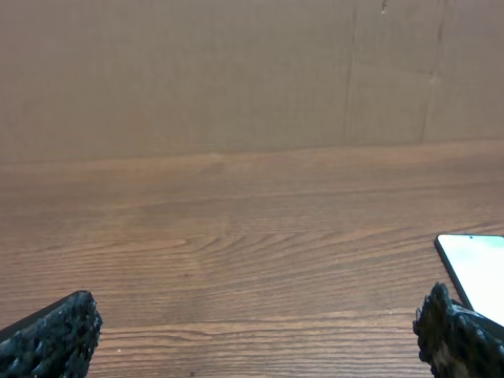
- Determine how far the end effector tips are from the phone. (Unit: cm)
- ~30.7 cm
